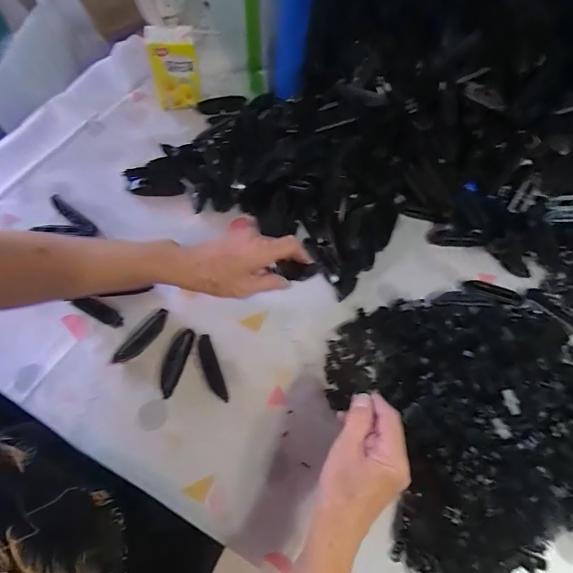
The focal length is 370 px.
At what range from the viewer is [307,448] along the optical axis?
1.332 feet

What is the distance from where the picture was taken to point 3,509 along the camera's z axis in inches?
11.79

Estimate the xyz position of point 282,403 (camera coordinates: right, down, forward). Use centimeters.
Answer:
(-0.5, 13.4, 42.4)

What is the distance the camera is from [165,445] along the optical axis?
1.303ft

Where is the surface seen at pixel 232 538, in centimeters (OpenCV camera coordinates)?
(-5.5, 25.5, 37.5)

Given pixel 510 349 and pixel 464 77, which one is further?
pixel 464 77

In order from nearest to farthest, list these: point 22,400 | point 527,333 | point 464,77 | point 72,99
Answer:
1. point 22,400
2. point 527,333
3. point 464,77
4. point 72,99

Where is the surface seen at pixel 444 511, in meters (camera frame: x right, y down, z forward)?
(0.160, 0.227, 0.374)

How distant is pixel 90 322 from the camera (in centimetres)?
43.7

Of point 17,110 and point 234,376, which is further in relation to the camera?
point 17,110

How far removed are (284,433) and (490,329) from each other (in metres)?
0.28

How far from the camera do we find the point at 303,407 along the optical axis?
0.42 m

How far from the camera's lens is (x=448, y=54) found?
50.4cm

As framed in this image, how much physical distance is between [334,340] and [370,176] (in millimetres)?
232

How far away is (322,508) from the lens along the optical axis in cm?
29.9

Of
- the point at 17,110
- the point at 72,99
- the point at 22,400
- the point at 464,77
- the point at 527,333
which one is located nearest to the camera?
the point at 22,400

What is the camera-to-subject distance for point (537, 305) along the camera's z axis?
19.30 inches

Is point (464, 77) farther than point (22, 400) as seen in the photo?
Yes

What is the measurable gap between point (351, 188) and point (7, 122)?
89.4cm

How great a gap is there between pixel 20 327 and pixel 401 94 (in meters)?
0.56

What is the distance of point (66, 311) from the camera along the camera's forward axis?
439 millimetres

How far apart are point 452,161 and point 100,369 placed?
0.53 meters

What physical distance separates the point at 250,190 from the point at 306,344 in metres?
0.22
